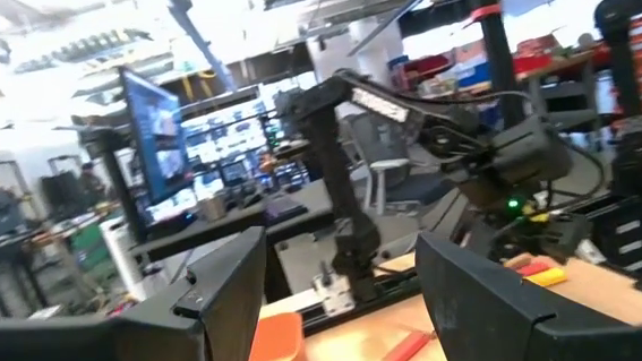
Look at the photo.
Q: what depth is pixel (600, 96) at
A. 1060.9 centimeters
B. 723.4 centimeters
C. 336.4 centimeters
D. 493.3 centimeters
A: C
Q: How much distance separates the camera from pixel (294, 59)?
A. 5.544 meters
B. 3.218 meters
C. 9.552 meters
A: A
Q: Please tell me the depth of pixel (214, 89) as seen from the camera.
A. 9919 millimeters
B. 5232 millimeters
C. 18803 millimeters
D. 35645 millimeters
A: B
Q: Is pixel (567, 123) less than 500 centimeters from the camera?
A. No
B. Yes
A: B
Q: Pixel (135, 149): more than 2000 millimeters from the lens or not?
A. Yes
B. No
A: B
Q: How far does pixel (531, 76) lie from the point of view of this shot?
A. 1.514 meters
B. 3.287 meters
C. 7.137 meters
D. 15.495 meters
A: B
